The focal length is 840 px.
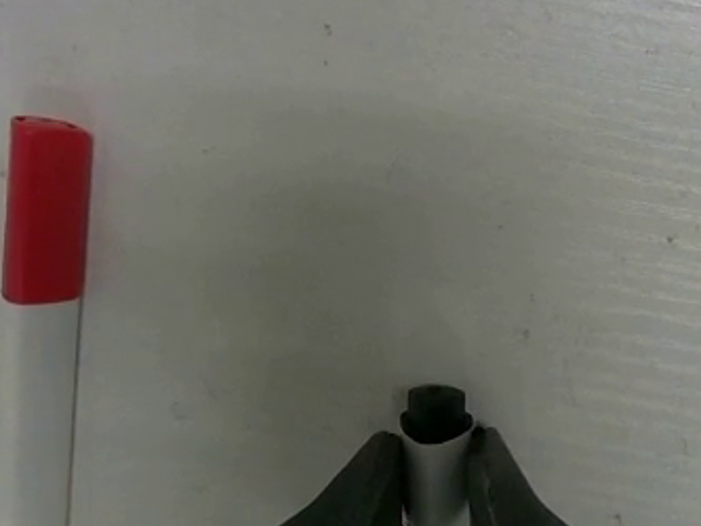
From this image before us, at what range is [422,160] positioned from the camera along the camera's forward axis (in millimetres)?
138

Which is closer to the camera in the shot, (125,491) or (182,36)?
(182,36)

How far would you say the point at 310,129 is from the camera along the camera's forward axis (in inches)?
5.55

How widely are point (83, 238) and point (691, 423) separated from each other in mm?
111

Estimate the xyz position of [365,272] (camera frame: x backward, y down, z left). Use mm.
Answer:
(-144, 2, -3)

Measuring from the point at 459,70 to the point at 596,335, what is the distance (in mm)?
49

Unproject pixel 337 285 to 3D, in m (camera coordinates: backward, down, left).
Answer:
(-0.145, 0.004, 0.002)

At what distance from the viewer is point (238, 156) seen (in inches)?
5.69

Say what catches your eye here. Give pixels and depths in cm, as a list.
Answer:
- red cap [47,213]: 14.8 cm
- black cap [436,415]: 13.9 cm

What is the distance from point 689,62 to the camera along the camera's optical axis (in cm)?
12.5

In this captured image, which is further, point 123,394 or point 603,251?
point 123,394

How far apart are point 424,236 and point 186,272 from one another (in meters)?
0.043

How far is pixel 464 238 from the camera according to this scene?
0.139 m

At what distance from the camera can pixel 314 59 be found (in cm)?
13.8

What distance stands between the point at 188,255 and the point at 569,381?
0.070m

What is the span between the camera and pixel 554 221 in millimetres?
134

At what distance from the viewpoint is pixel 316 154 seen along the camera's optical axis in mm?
141
